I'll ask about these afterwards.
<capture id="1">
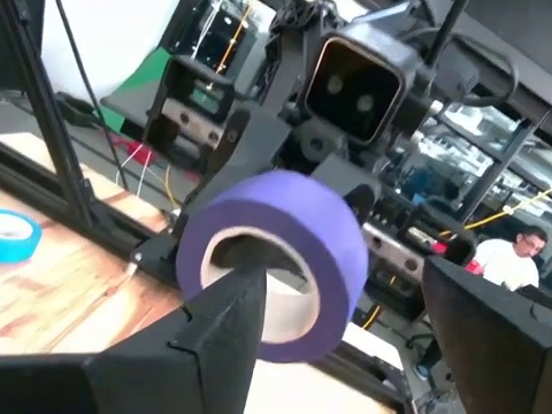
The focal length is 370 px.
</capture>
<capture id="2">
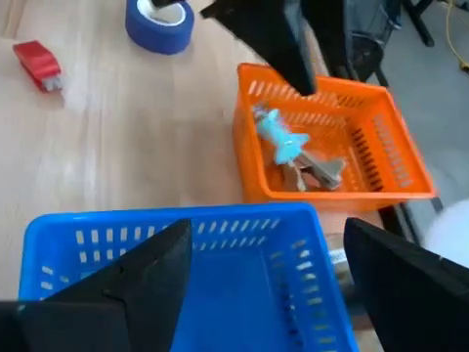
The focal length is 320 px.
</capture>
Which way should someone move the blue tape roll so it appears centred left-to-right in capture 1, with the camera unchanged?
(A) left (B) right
(B) right
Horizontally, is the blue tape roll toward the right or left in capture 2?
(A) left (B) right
(A) left
